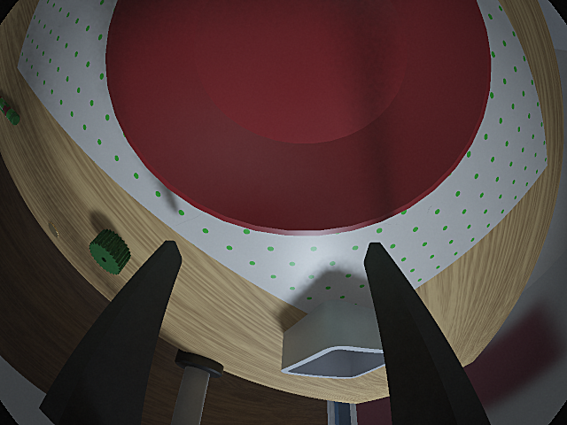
The plate at (299, 104) appears at a camera distance of 8 cm.
The distance between the lens and the gear at (110, 251) is 13 cm.
In this image, the depth of pixel (99, 231) is roughly 14 cm.
Relative to the camera, the coin at (53, 229) sits at a depth of 15 cm.
The photo places the tray at (330, 335) at a depth of 14 cm.
The camera is separated from pixel (207, 347) by 25 cm.
Looking through the camera, pixel (62, 273) is about 24 cm away.
From the viewpoint of this photo, pixel (383, 181) is 9 cm away.
